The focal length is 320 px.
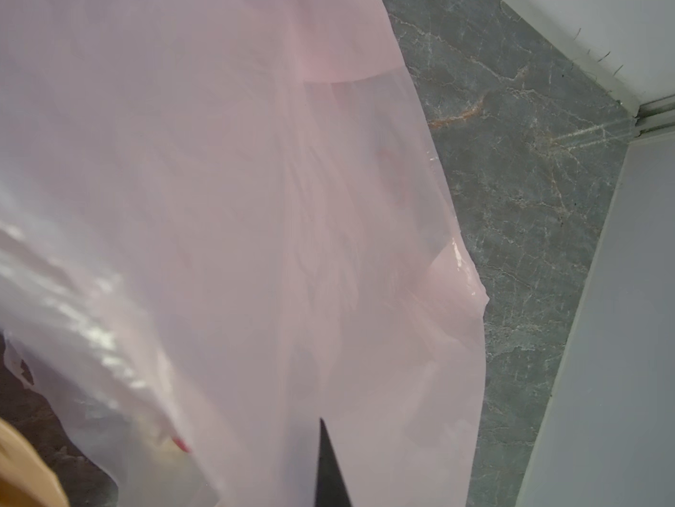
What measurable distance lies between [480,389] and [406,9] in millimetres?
354

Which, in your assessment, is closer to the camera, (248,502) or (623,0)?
(248,502)

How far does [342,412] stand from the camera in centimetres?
27.6

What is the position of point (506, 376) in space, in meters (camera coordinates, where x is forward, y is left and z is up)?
(0.379, -0.183, -0.127)

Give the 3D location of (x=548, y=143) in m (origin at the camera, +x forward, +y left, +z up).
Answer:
(0.393, -0.233, 0.114)

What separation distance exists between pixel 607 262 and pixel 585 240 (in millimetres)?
48

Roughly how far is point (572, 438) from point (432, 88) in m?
0.41

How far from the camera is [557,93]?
0.40 metres

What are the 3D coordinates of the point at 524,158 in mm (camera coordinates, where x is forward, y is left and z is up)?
(379, -200, 96)

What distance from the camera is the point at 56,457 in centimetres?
20.7

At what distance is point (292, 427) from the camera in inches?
10.08

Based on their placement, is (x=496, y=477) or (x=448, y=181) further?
(x=496, y=477)

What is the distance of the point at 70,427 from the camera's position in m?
0.21

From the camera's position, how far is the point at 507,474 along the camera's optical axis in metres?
0.39

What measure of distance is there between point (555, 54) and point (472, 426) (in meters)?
0.39

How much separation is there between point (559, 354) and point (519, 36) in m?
0.34

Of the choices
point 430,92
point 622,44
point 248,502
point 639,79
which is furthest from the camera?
point 639,79

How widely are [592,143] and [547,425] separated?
0.32m

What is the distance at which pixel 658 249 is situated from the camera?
17.51 inches

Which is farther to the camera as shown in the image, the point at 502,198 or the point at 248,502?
the point at 502,198

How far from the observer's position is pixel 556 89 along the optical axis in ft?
1.30

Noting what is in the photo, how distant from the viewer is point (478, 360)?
0.34 meters

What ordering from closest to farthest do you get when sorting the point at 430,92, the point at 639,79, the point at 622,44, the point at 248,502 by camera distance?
the point at 248,502
the point at 430,92
the point at 622,44
the point at 639,79
